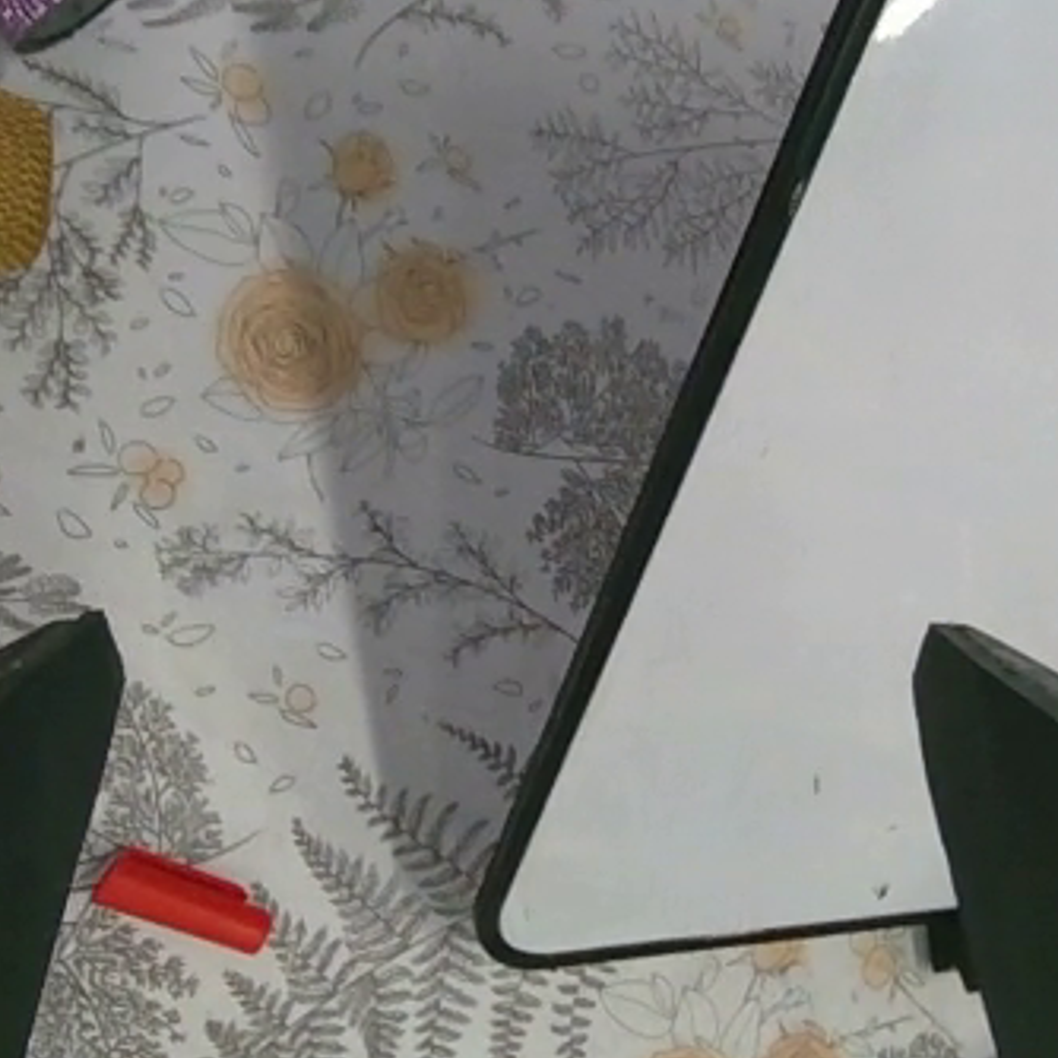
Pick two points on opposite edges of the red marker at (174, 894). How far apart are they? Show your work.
Actual size ≈ 4.1 cm
Opposite edges: (106, 872), (271, 927)
Size in the image = √((271 − 106)² + (927 − 872)²) = 174 px
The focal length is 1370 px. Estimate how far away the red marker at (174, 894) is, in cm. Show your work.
Distance from the camera = focal length × actual size / size in the image = 1370 × 4.1 / 174 = 32.3 cm
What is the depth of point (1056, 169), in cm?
24.1
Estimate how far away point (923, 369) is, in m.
0.261
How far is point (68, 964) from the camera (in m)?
0.309
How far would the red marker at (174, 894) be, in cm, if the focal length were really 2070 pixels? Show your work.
Distance from the camera = focal length × actual size / size in the image = 2070 × 4.1 / 174 = 48.8 cm
